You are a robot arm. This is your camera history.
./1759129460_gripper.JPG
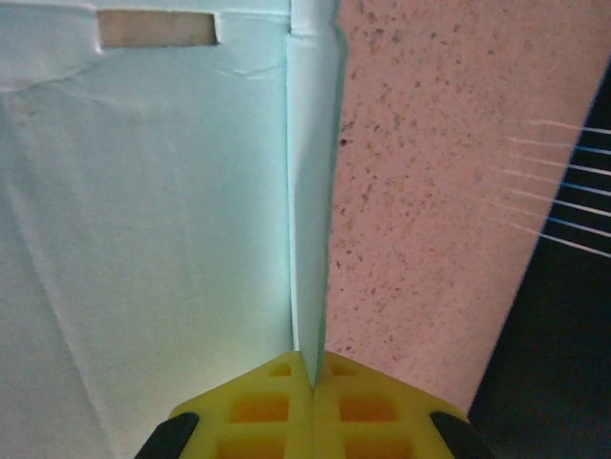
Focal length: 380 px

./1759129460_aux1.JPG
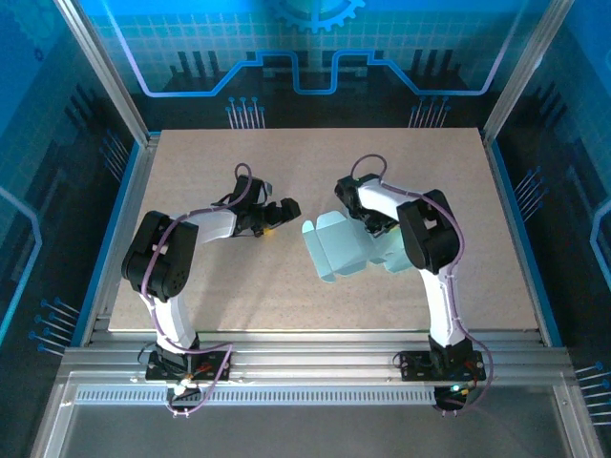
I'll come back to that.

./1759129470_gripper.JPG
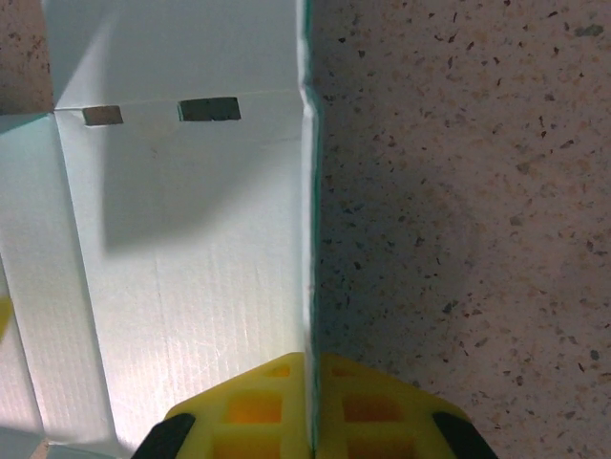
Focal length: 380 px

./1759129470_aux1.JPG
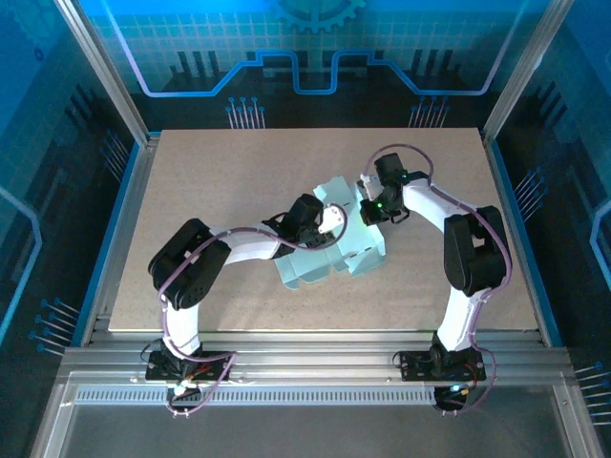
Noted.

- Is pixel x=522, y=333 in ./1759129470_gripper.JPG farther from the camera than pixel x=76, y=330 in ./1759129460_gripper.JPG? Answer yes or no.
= yes
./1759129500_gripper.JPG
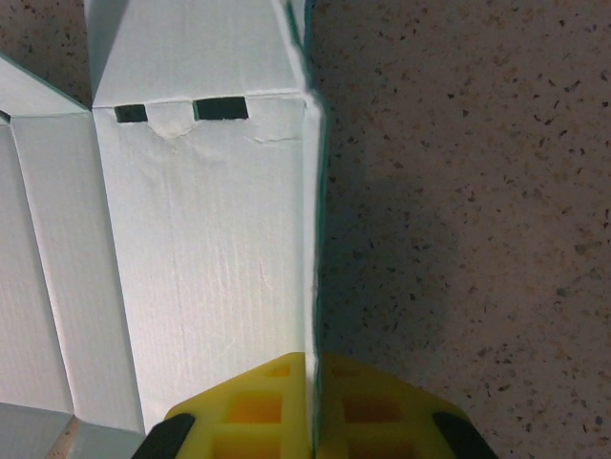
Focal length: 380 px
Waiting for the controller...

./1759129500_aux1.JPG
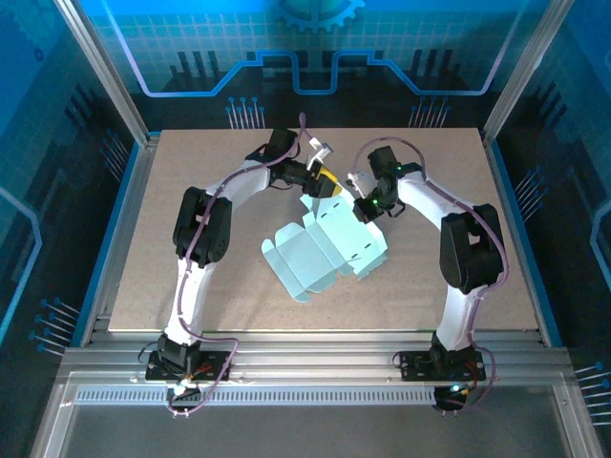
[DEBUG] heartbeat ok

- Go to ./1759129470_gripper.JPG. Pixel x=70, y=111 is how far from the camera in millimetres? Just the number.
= 119
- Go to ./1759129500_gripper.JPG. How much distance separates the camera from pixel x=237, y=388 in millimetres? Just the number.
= 73
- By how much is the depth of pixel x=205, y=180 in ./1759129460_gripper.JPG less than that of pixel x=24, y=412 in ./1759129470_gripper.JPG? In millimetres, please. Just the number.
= 85
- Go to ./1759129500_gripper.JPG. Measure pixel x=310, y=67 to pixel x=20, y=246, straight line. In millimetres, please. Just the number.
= 141
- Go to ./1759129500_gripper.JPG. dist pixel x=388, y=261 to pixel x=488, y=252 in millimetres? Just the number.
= 38
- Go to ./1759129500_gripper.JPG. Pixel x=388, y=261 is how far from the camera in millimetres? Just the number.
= 151
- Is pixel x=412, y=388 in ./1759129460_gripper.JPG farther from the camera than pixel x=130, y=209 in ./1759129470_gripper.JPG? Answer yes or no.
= no
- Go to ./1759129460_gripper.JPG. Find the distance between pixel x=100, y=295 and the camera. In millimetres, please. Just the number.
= 69
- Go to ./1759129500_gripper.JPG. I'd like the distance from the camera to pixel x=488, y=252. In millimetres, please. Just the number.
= 144
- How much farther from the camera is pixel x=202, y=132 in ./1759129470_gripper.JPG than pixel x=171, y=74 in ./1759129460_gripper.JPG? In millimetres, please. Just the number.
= 37
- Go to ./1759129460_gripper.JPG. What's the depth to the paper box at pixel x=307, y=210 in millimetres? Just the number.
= 102
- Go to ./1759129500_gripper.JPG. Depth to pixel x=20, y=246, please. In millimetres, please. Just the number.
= 155
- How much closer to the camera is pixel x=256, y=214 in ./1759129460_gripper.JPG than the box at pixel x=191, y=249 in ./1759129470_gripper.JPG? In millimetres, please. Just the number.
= 22
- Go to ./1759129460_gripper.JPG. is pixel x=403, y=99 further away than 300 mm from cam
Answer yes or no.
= no
